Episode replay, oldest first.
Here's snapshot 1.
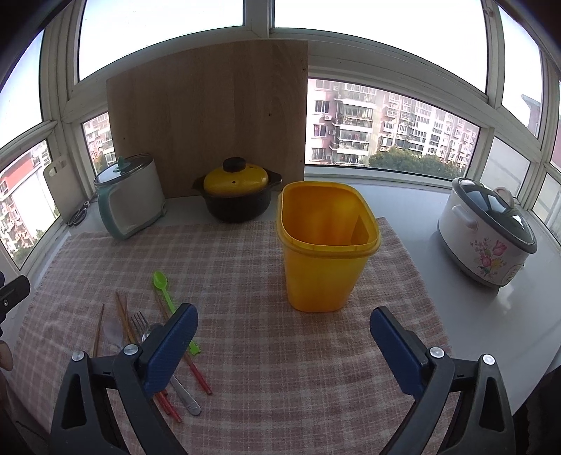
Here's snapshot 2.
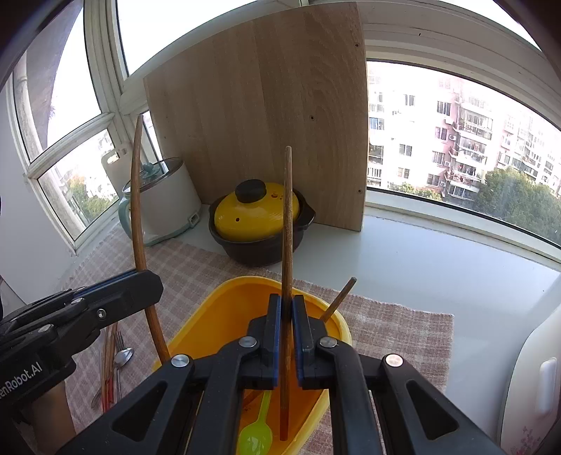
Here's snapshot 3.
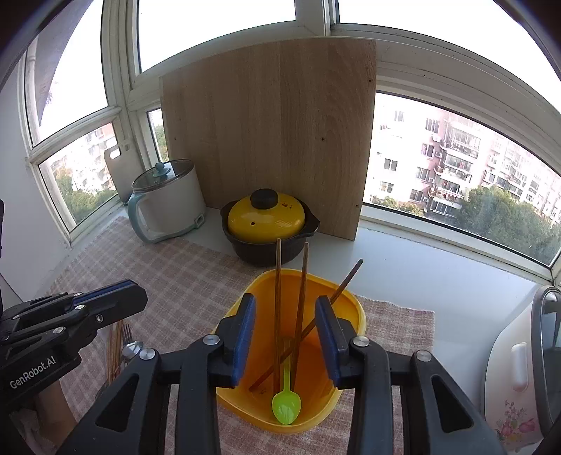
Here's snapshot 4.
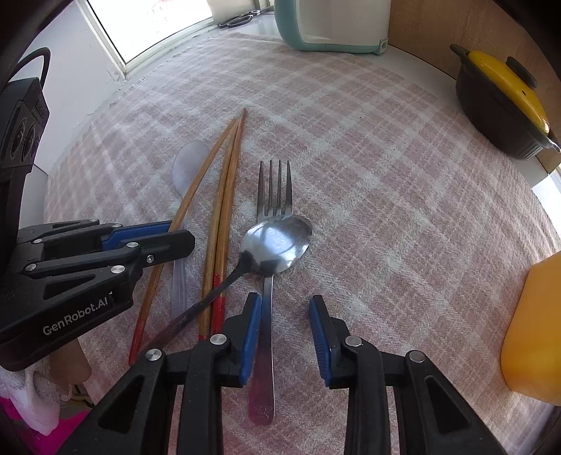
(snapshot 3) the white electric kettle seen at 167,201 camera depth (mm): 427
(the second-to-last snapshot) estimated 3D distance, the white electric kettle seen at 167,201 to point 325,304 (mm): 443
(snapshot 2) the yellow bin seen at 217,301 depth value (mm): 169
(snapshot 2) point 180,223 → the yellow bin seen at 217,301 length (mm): 357
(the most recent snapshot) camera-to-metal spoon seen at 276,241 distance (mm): 134
